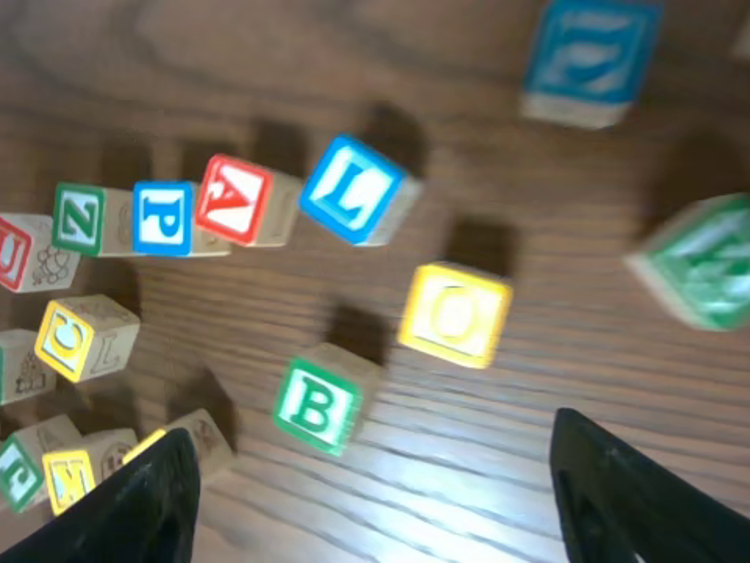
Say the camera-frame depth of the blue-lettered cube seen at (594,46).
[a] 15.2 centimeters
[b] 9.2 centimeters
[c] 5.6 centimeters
a
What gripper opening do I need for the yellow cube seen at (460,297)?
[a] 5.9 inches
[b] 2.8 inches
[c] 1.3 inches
c
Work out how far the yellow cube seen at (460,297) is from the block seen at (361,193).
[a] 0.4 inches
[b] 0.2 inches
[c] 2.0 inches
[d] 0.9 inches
c
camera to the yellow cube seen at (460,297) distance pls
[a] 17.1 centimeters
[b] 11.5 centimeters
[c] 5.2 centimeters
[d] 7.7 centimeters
a
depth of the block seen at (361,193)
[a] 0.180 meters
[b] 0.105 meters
a
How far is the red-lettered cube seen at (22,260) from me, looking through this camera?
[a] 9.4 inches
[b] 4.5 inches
a
